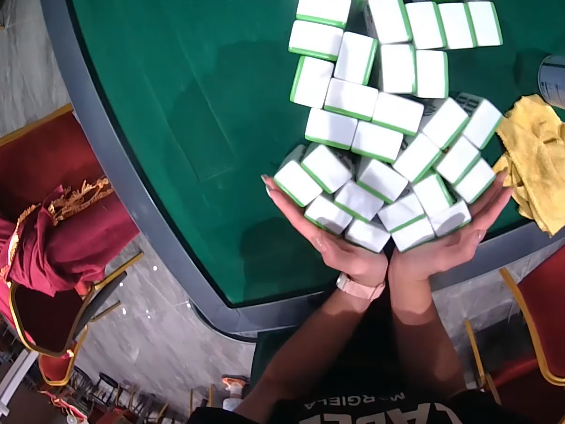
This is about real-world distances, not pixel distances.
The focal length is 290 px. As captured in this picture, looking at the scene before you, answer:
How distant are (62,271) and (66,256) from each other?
0.038 metres

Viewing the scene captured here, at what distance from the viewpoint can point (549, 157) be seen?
8.25 inches

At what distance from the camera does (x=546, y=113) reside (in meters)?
0.210

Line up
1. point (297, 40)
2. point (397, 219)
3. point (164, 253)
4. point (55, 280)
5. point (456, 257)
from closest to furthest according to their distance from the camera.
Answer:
1. point (297, 40)
2. point (456, 257)
3. point (397, 219)
4. point (164, 253)
5. point (55, 280)

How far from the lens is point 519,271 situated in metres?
1.246

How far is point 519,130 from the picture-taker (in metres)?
0.227

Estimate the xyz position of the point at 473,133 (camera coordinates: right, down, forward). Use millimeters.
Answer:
(170, -70, 210)

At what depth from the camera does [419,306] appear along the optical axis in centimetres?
28.1

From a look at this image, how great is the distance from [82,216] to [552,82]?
90.6 cm

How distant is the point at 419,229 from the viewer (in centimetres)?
26.8

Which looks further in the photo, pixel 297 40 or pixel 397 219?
pixel 397 219

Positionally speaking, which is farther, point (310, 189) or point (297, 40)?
point (310, 189)

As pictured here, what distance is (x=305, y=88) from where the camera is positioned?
0.738 ft

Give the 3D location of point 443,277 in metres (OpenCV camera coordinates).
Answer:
(0.238, 0.100, 0.373)

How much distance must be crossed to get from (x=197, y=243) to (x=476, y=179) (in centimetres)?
36.5

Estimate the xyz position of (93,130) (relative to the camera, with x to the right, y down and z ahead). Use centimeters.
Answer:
(-28.1, -11.6, 34.6)

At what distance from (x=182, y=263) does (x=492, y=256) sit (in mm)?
463

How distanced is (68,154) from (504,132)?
0.856 m

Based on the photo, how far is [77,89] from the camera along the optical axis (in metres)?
0.314

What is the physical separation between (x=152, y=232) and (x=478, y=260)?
483 mm

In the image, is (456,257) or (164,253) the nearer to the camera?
(456,257)

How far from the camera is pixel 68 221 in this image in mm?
562

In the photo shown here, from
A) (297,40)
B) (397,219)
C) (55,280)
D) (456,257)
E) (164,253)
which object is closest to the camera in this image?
(297,40)
